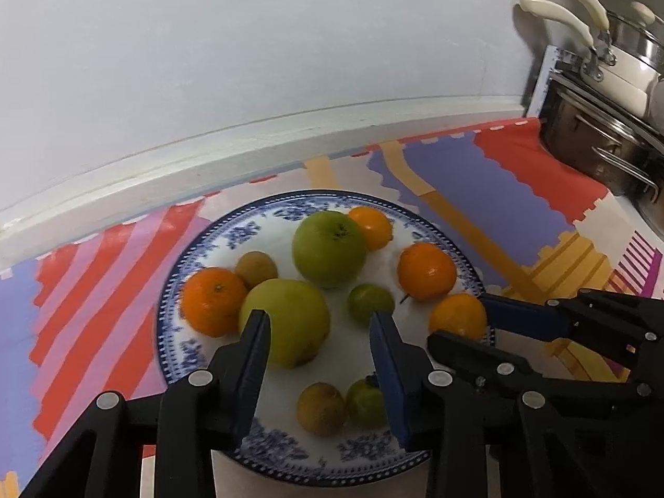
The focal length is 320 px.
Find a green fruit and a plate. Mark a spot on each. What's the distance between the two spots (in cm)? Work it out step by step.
Green fruit: pixel (296, 307), depth ≈ 15.6 cm
Plate: pixel (278, 449), depth ≈ 13.3 cm
Gap in the image plane ≈ 7.1 cm
Depth gap = 15.6 - 13.3 = 2.3 cm
Total distance = sqrt(gap in the image plane^2 + depth gap^2) = sqrt(7.1^2 + 2.3^2) = 7.5 cm
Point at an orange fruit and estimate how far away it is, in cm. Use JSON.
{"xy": [214, 291], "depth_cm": 17.0}
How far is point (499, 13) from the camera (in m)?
0.29
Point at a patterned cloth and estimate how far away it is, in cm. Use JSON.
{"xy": [493, 170], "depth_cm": 34.1}
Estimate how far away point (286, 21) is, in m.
0.21
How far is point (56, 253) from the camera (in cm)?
21.5
